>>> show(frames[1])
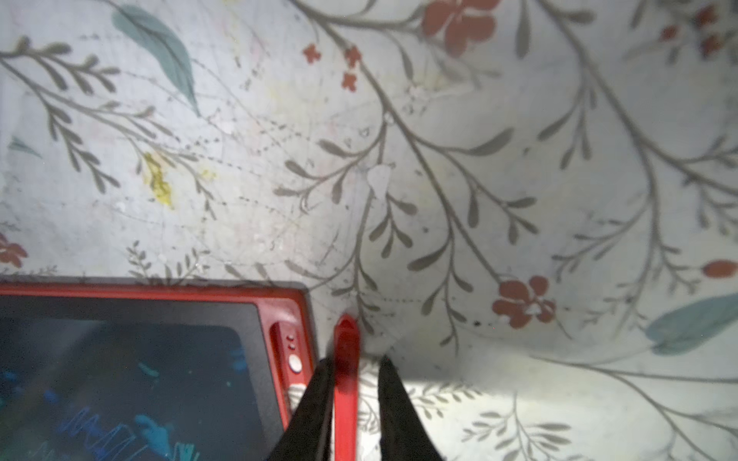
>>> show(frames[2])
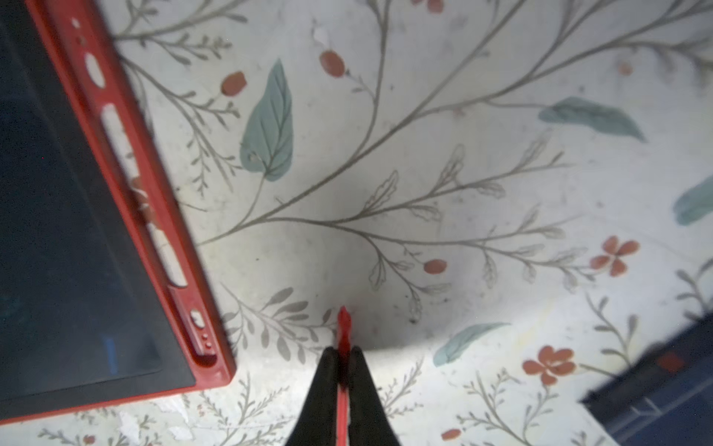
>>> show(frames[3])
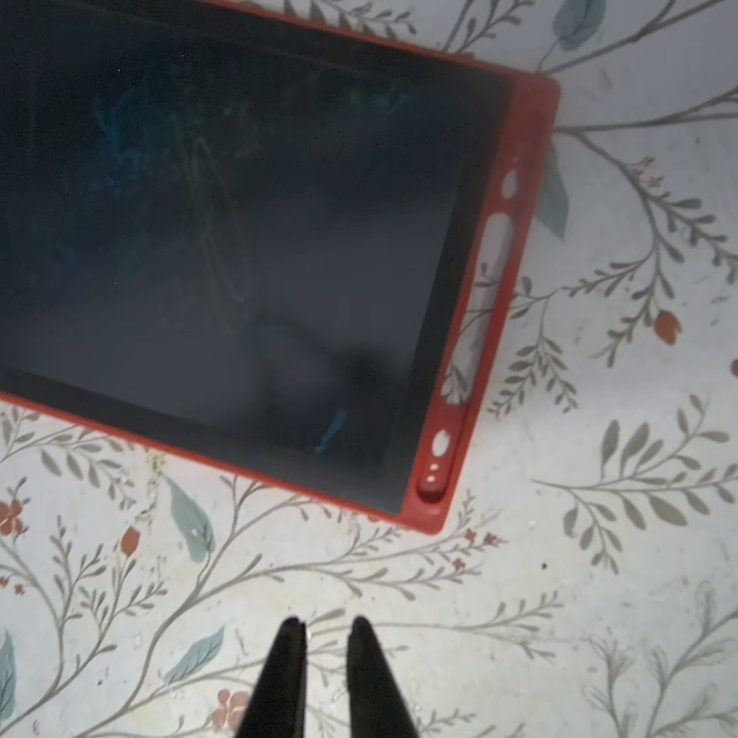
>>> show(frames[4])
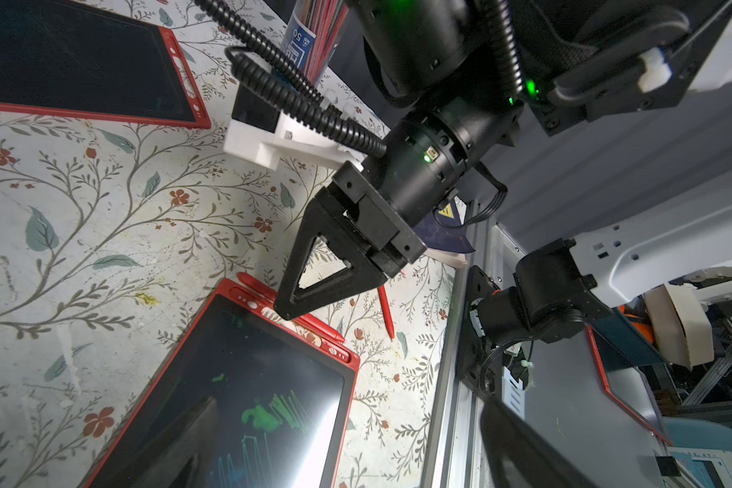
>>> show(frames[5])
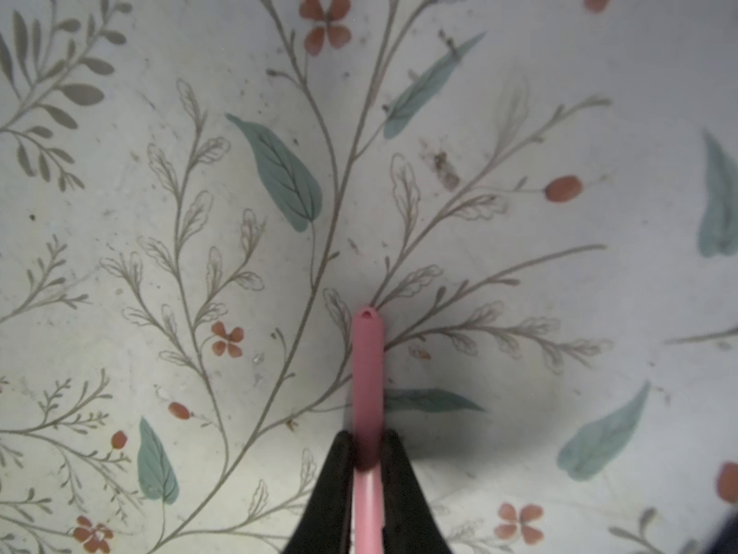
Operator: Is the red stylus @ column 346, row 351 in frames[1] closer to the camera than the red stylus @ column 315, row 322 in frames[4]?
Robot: Yep
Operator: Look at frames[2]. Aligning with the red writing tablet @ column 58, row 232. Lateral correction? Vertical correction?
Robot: Left: 10.3cm / up: 4.4cm
